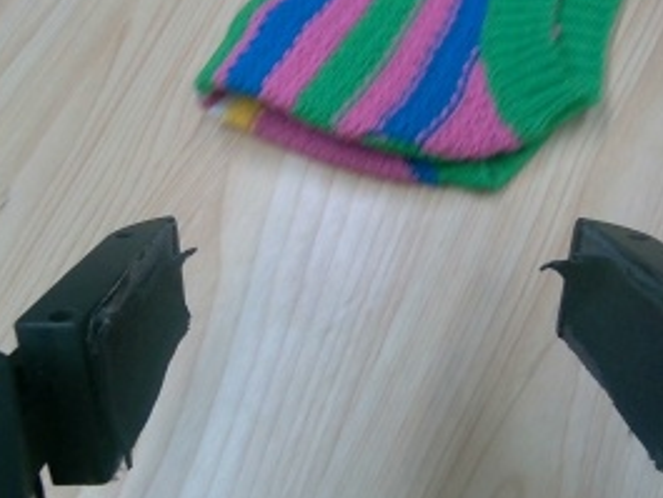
Operator: Which of these is closer to the viewer: the spot at (636, 464) or the spot at (339, 326)? Tell me briefly.
Robot: The spot at (636, 464), by the look of it.
Operator: Can you tell me which is farther away, the spot at (546, 153) or the spot at (656, 256)? Tell me briefly.
Robot: Looks like the spot at (546, 153).
Operator: Taking depth into account, what's the distance between the spot at (339, 326) and the spot at (546, 153)? A rough figure will do. Tell me briefly.
Robot: Best guess: 9 cm.
Operator: How far back from the lens is the spot at (394, 183)? A rough figure will do. Tell me briefly.
Robot: I'd say 19 cm.
Operator: What distance is there between the spot at (636, 464) and the spot at (656, 256)? A rough figure will do. Tell me briefly.
Robot: I'd say 8 cm.
Operator: I'd like the distance from the camera to the spot at (334, 389). A rough figure will do. Tell me briefly.
Robot: It's roughly 16 cm from the lens.
Operator: What's the camera depth reading for the spot at (599, 306)? A rough figure will do. Tell me briefly.
Robot: It's about 10 cm away.
Operator: I want to know how far the spot at (599, 306) is from the spot at (394, 183). A rough figure will do. Tell me briefly.
Robot: Around 10 cm, point to point.
